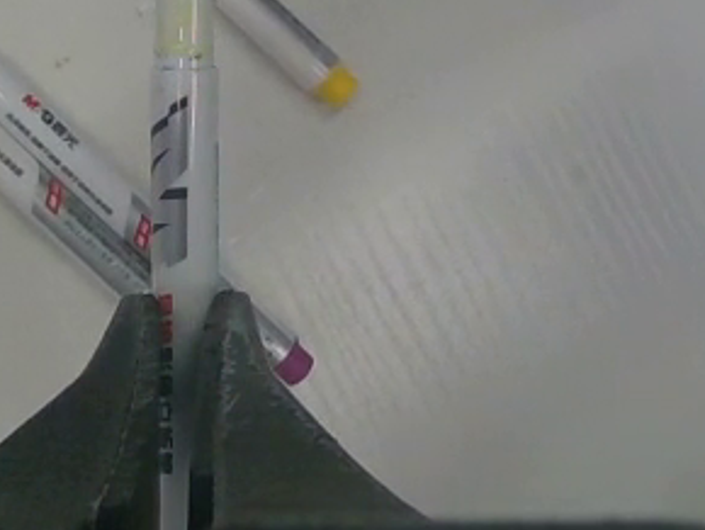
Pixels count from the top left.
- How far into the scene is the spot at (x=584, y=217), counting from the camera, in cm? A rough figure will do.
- 25 cm
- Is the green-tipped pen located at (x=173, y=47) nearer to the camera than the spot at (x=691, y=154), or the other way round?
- the green-tipped pen located at (x=173, y=47)
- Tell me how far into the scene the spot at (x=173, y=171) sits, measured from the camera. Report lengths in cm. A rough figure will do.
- 13 cm
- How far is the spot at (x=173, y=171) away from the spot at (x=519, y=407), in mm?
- 144 mm
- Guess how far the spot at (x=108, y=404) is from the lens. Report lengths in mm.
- 98 mm
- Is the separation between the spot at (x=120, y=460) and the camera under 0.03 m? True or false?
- false
